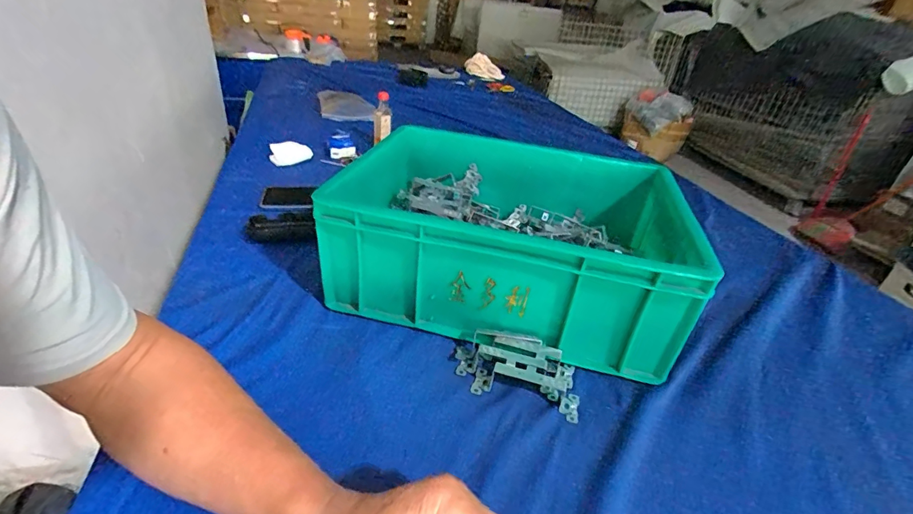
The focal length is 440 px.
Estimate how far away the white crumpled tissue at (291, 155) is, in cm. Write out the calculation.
Edges: (268, 157), (313, 152)
Actual span ~ 8.8 cm
Apparent span = sqrt((313 - 268)**2 + (157 - 152)**2) = 45 px
Distance = focal length * actual span / apparent span = 440 * 8.8 / 45 = 86.0 cm
